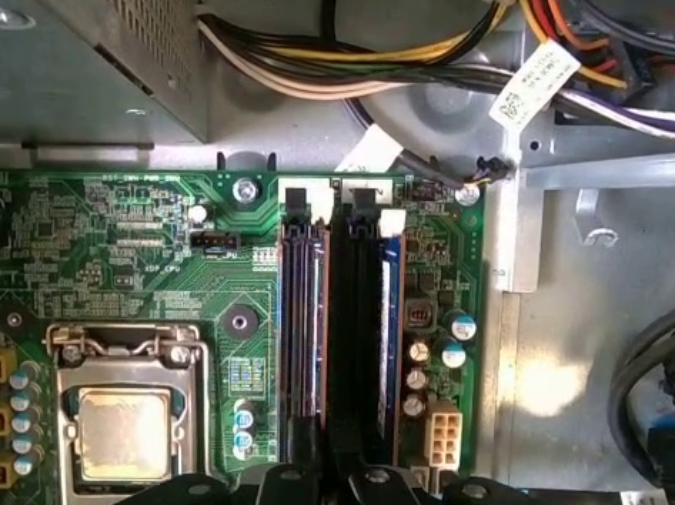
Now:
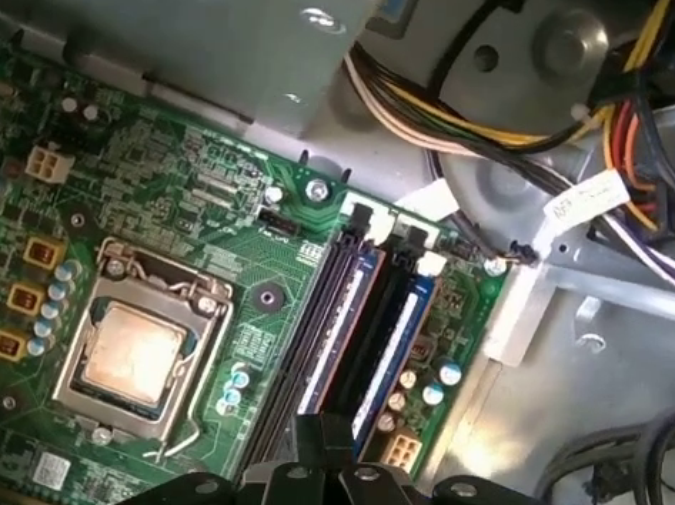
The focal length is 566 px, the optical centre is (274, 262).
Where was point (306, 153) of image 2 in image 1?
[221, 155]
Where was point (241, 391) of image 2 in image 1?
[250, 430]
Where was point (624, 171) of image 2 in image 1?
[562, 37]
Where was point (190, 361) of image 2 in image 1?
[185, 419]
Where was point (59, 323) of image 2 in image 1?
[39, 431]
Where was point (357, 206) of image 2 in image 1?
[288, 191]
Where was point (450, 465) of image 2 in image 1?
[505, 418]
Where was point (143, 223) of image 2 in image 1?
[81, 296]
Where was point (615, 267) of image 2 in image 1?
[600, 143]
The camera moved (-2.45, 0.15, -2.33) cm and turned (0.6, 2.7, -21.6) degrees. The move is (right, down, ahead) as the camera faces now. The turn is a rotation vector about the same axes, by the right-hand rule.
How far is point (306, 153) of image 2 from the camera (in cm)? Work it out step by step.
Match in image 1: (221, 155)
Lens distortion: small
Without the rotation = (221, 155) rotated by (-0.6, -2.7, 21.6) degrees = (237, 144)
Parallax in x = 237 - 306 = -69 px
Pixels from centre = 237 - 274 = -37 px
Depth = (focal length · move right - pixels from centre · move ahead) / parallax = (566 · (-2.45) - (-37) · (-2.33)) / (-69) = (-1386.7 - 86.21) / (-69) = -1472.91 / (-69) = 21.3 cm
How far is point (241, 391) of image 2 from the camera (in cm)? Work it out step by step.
Match in image 1: (250, 430)
Lens distortion: small
Without the rotation = (250, 430) rotated by (-0.6, -2.7, 21.6) degrees = (162, 411)
Parallax in x = 162 - 241 = -79 px
Pixels from centre = 162 - 274 = -112 px
Depth = (focal length · move right - pixels from centre · move ahead) / parallax = (566 · (-2.45) - (-112) · (-2.33)) / (-79) = (-1386.7 - 260.96) / (-79) = -1647.66 / (-79) = 20.9 cm
